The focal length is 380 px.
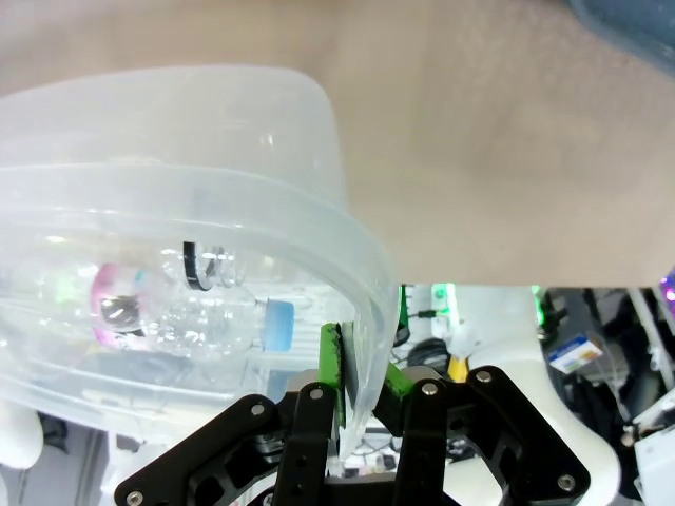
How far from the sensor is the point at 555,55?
0.21 m

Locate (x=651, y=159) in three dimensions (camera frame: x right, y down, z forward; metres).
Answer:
(0.291, -0.094, 0.260)

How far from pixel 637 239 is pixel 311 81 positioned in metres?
0.38

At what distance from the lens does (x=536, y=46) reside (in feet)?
0.69

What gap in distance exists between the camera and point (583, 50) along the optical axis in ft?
0.67

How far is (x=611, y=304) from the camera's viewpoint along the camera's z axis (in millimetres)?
1839

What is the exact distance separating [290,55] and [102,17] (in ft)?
0.47

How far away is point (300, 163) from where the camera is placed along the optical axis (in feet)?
0.94

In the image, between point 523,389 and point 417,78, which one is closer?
point 417,78

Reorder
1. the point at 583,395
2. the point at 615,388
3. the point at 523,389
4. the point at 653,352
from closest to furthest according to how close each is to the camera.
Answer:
1. the point at 523,389
2. the point at 653,352
3. the point at 615,388
4. the point at 583,395

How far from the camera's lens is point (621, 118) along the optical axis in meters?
0.24

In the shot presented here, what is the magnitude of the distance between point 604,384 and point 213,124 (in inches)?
96.35

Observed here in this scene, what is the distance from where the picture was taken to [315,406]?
0.322 feet

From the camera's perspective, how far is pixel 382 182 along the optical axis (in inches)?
11.98

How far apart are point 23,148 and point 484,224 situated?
44.2cm

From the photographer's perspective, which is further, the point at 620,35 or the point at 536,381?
the point at 536,381

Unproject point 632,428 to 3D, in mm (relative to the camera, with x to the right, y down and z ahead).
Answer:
(1314, 750, 1221)
